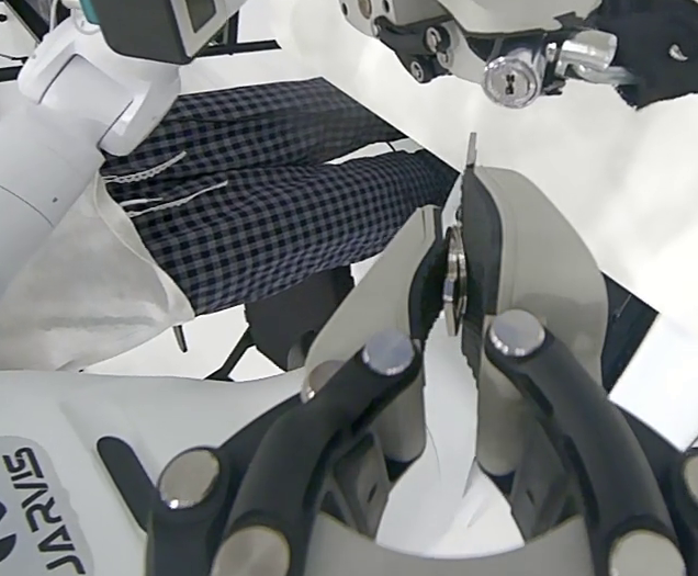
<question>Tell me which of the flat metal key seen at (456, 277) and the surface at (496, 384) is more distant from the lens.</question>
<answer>flat metal key seen at (456, 277)</answer>
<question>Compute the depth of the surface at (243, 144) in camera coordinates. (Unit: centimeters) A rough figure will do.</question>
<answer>89</answer>
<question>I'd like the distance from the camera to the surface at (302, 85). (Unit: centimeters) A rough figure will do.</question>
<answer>96</answer>
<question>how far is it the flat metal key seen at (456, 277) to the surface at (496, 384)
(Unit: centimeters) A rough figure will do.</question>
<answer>3</answer>
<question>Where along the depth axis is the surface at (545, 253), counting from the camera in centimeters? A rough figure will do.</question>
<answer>10</answer>
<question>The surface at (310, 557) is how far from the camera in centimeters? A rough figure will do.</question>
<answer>7</answer>
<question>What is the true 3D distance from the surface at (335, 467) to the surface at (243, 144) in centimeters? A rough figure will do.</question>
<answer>87</answer>
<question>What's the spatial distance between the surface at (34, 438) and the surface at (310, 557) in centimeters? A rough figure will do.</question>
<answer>29</answer>
